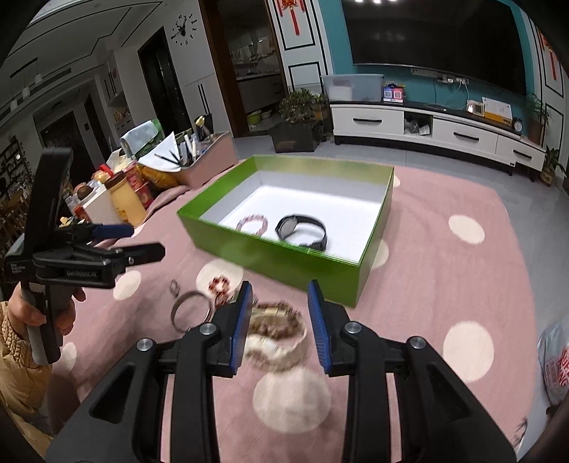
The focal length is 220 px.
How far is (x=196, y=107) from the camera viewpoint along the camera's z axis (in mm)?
2597

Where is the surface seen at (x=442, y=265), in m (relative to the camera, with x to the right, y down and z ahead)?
(0.210, 0.044, 0.226)

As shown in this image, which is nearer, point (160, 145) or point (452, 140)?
point (160, 145)

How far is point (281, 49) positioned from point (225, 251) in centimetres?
223.6

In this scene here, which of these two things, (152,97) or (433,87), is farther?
(152,97)

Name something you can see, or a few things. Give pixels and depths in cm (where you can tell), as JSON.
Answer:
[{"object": "dotted pink cloth", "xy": [444, 277], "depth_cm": 21.3}, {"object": "beige bead bracelet", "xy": [281, 329]}, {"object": "green box", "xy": [284, 254], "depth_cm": 21.9}, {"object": "silver bangle", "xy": [190, 308]}, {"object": "red bead bracelet", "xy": [218, 285]}, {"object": "pink bead bracelet", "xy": [251, 224]}]

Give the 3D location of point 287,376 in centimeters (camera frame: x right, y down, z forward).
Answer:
(0.6, 13.9, 17.7)

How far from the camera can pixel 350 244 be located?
0.291 meters

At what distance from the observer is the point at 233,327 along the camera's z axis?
0.081 m

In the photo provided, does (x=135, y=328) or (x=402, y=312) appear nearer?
(x=402, y=312)

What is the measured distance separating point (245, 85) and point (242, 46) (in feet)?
4.895

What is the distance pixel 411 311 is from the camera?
0.197 metres

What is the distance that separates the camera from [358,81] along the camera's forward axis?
133.3cm

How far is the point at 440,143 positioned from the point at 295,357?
182.9 cm

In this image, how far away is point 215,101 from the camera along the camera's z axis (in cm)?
240.5

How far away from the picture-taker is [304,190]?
0.417 metres

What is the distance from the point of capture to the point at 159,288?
29.6cm

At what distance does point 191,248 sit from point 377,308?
304mm
